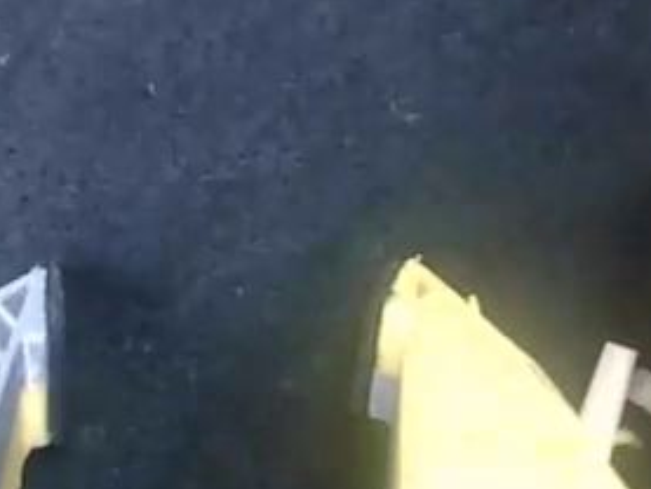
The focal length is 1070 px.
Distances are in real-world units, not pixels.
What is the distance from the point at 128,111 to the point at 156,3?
13 millimetres

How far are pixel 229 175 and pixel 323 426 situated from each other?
33 mm

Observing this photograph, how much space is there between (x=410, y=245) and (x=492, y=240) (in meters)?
0.010

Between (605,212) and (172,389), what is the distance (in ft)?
0.187

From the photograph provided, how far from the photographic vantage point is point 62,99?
11.7 cm

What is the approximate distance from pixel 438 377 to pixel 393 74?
3.8 cm

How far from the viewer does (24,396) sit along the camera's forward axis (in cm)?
10.4

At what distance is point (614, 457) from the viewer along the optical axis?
0.471ft

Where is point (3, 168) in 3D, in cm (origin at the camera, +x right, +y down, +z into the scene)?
(-3.6, -0.8, 11.6)

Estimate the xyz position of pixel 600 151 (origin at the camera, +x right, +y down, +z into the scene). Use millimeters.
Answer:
(33, -12, 136)

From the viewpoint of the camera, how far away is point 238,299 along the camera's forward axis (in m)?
0.127

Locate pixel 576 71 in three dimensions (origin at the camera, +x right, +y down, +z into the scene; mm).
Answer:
(30, -21, 133)

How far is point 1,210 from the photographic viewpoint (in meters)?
0.117

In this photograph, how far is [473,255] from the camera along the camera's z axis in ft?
0.440

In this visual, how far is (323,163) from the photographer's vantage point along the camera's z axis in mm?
127

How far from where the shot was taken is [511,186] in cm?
13.4

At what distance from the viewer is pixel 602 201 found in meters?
0.137

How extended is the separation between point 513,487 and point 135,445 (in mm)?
50
